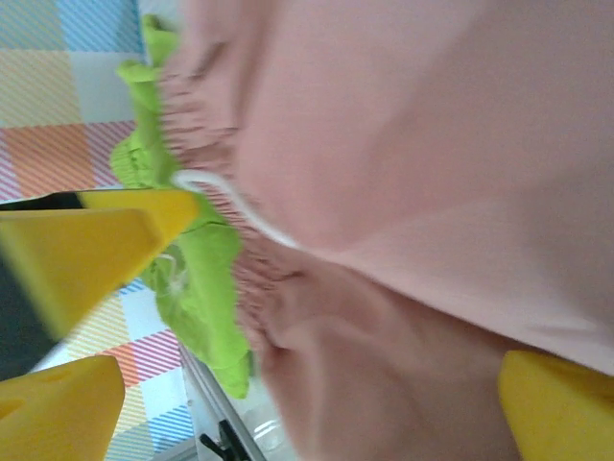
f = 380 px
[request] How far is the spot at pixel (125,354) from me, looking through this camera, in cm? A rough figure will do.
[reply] 62 cm
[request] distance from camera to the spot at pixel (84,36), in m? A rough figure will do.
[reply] 0.47 m
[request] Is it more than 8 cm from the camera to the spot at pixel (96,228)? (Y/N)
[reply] Y
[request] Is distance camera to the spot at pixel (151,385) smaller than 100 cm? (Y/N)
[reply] Y
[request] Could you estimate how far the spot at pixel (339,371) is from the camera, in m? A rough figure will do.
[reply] 0.14 m
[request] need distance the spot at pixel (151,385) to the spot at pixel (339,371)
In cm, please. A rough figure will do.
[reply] 63 cm
